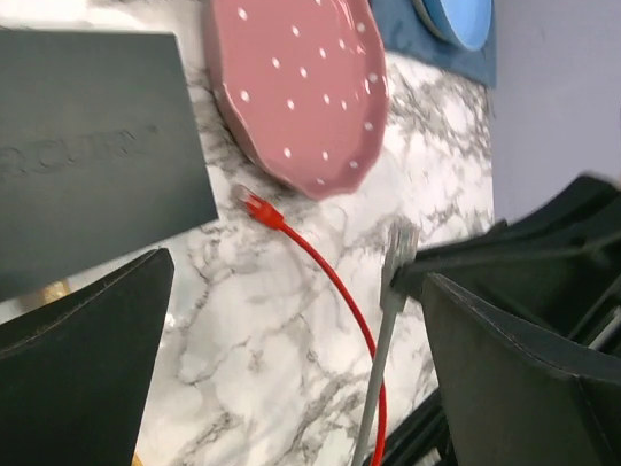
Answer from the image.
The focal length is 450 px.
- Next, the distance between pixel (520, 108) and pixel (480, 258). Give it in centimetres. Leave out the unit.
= 59.5
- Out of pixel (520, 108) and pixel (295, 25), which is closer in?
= pixel (295, 25)
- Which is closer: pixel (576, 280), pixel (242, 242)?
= pixel (576, 280)
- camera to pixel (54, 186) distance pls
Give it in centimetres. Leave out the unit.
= 18.2
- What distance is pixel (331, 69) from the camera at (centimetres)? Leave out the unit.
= 35.6
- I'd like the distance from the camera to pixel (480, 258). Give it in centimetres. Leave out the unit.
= 20.0
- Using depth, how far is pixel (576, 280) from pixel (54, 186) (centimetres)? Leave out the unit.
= 23.2
